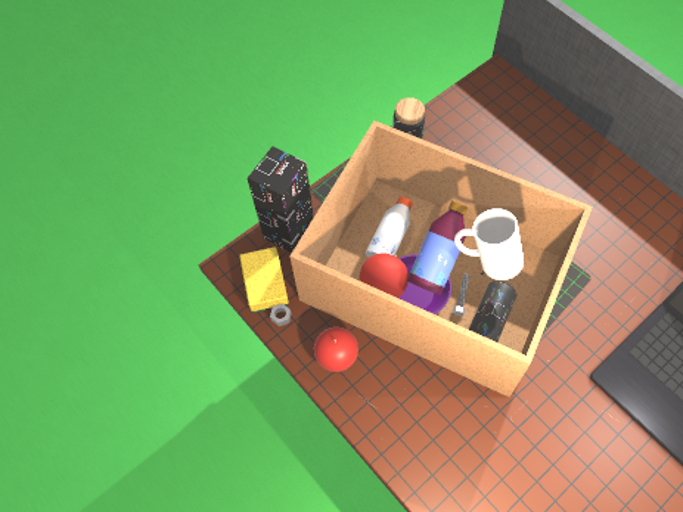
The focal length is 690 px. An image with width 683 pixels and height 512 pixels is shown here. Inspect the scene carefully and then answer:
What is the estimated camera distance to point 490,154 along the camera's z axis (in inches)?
54.26

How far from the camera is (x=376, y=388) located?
1164mm

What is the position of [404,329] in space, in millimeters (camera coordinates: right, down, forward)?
(103, 119, 1118)

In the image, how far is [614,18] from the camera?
8.375 feet

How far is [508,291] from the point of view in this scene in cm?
117.3

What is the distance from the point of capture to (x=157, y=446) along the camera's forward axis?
6.165ft

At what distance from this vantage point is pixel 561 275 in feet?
3.48

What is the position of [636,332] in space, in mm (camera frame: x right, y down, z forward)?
(513, 133, 1179)

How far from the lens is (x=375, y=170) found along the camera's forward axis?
132.0 centimetres

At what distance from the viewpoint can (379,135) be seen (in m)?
1.22

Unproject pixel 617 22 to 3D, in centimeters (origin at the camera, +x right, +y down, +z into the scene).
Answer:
(103.9, -87.7, 254.2)

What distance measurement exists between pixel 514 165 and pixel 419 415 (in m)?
0.54

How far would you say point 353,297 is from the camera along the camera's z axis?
1.11 metres

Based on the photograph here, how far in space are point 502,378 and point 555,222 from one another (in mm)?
293
